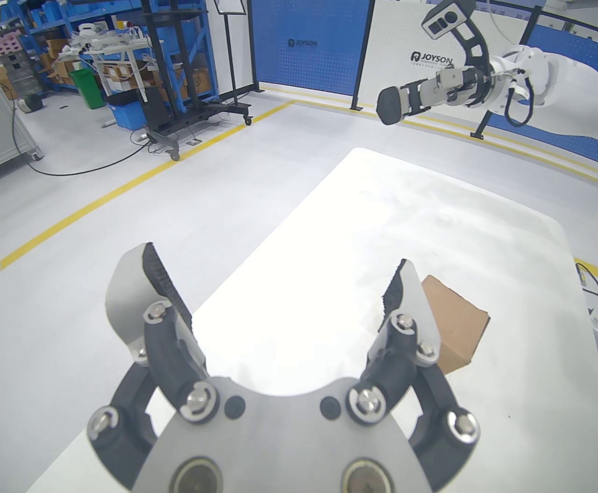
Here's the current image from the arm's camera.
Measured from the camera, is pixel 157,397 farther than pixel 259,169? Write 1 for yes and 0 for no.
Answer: 0
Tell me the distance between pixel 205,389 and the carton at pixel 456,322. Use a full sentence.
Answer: The vector from pixel 205,389 to the carton at pixel 456,322 has a length of 29.6 centimeters.
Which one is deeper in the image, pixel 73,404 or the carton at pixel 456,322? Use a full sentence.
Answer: Between the carton at pixel 456,322 and pixel 73,404, the one lying at greater depth is pixel 73,404.
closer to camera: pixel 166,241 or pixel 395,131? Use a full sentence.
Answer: Between pixel 166,241 and pixel 395,131, the one that comes first in depth is pixel 166,241.
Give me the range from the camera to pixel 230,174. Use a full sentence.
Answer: In this image, the depth of pixel 230,174 is roughly 174.8 centimeters.
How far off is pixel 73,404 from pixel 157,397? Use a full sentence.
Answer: The real-world distance between pixel 157,397 and pixel 73,404 is approximately 86.4 centimeters.
